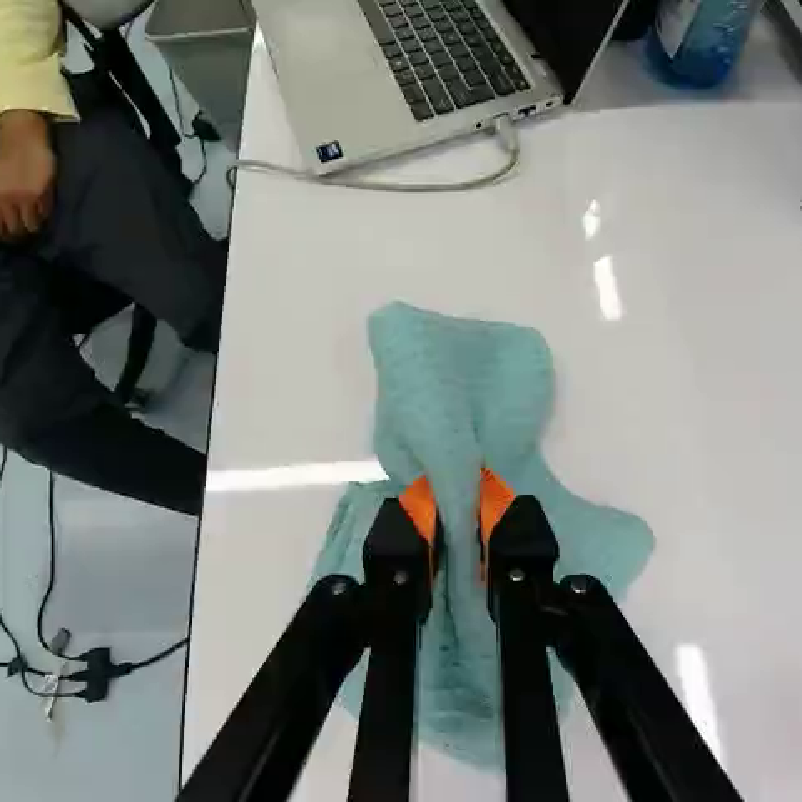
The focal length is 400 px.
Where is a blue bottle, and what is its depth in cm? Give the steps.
Location: (705, 42)
Edges: (647, 45), (744, 45)
Size in pixels = 744 − 647 = 97 px
True size ≈ 7.7 cm
Distance = focal length × true size / size in pixels = 400 × 7.7 / 97 = 31.8 cm
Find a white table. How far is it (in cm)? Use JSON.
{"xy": [705, 433], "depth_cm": 25.1}
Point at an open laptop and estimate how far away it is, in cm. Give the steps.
Location: (391, 74)
Edges: (279, 86), (580, 86)
Size in pixels = 580 − 279 = 301 px
True size ≈ 25.5 cm
Distance = focal length × true size / size in pixels = 400 × 25.5 / 301 = 33.9 cm
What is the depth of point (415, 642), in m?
0.110
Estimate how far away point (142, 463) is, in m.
0.676
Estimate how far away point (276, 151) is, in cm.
32.4
